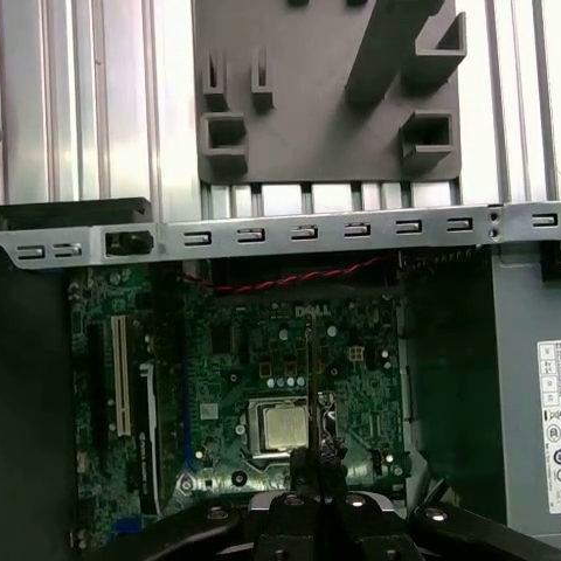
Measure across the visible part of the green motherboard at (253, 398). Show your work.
Physical span: about 24.4 cm
Opposite edges: (76, 409), (402, 390)
Apparent span = sqrt((402 - 76)^2 + (409 - 390)^2) = 327 px
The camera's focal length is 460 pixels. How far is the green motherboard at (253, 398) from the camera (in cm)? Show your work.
Distance = focal length * physical span / apparent span = 460 * 24.4 / 327 = 34.3 cm
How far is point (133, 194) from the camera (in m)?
0.36
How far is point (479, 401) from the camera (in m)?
0.23
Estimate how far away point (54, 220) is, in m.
0.21
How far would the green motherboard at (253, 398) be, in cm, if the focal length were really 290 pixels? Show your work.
Distance = focal length * physical span / apparent span = 290 * 24.4 / 327 = 21.6 cm
